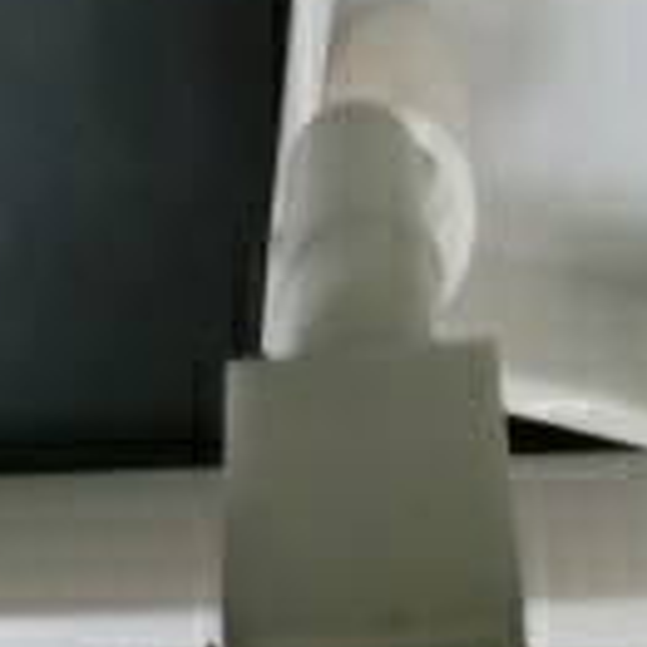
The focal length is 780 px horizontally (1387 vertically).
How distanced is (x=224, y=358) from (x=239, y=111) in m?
0.045

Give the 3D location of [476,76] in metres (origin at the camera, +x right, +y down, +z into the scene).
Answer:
(0.033, -0.030, 0.166)

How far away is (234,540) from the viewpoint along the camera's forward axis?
0.249 feet

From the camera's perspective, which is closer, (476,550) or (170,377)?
(476,550)

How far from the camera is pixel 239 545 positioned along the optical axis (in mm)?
76

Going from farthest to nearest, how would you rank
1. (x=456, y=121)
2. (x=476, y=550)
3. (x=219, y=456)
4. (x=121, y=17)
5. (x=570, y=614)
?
(x=219, y=456) → (x=570, y=614) → (x=121, y=17) → (x=456, y=121) → (x=476, y=550)

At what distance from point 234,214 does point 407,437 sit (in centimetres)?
12.4

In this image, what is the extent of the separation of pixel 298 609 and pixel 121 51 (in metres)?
0.126

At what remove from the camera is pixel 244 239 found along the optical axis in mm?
198

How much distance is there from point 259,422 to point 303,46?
72 millimetres

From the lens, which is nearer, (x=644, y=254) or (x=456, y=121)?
(x=456, y=121)

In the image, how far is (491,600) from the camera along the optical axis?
0.073 m

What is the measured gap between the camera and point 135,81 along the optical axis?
0.598ft

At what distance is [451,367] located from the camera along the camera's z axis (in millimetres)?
80

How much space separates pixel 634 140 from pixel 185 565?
13.1cm

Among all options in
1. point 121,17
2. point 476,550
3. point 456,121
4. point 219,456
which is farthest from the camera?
point 219,456

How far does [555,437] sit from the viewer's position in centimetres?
22.2

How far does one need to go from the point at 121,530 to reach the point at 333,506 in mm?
160

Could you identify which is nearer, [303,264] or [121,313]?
[303,264]

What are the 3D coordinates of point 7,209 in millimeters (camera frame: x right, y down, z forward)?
(-80, -16, 198)

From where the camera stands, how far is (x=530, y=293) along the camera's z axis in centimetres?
17.9

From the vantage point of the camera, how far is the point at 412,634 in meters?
0.073

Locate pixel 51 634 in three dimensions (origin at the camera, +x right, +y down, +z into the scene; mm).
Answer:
(-74, 48, 214)
